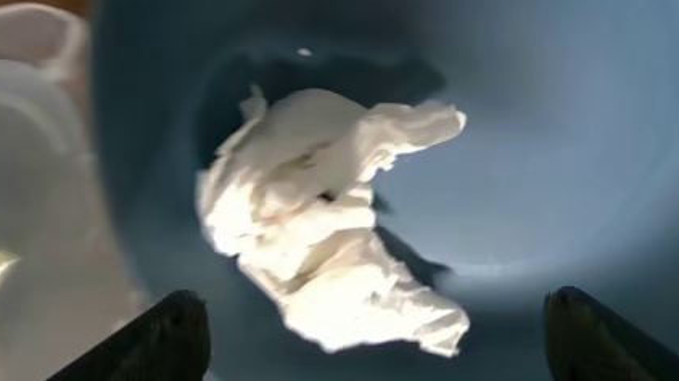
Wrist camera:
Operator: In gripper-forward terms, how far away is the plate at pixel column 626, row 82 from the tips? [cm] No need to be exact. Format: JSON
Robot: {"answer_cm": 8}
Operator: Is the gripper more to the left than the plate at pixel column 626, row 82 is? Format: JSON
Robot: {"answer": true}
